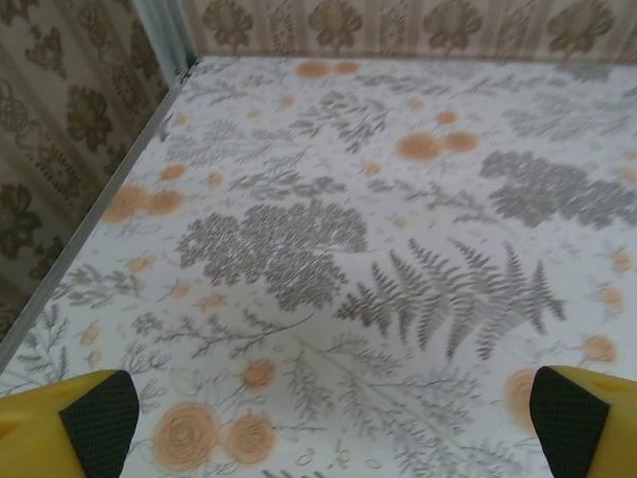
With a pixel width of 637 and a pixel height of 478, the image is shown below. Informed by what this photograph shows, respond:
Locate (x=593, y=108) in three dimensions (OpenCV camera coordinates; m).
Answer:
(0.278, -0.132, 0.402)

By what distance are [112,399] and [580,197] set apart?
0.37m

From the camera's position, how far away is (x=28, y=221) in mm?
367

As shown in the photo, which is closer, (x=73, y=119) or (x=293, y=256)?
(x=293, y=256)

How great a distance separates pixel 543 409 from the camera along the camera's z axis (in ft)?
0.29

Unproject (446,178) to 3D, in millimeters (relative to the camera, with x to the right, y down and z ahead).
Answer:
(114, -54, 360)

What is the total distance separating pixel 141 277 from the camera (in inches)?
12.73

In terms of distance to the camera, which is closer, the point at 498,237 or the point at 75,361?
the point at 75,361

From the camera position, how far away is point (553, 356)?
25.8 centimetres

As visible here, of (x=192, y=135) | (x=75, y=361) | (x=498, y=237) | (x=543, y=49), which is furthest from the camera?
(x=543, y=49)

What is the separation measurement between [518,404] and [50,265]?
16.34 inches

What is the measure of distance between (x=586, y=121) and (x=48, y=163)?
1.708 feet

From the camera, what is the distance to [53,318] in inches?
12.07

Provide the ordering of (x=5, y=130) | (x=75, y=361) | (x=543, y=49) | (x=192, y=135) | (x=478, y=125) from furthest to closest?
(x=543, y=49), (x=192, y=135), (x=478, y=125), (x=5, y=130), (x=75, y=361)

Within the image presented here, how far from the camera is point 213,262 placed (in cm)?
32.6

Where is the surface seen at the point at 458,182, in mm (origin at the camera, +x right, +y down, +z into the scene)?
(123, -50, 356)

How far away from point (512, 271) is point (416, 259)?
0.231ft

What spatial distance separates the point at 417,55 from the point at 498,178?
245mm

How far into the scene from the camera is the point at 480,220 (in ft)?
1.08

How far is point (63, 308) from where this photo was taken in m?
0.31

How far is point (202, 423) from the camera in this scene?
25.2 cm

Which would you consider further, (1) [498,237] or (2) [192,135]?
(2) [192,135]

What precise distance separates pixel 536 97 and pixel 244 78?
1.072 feet
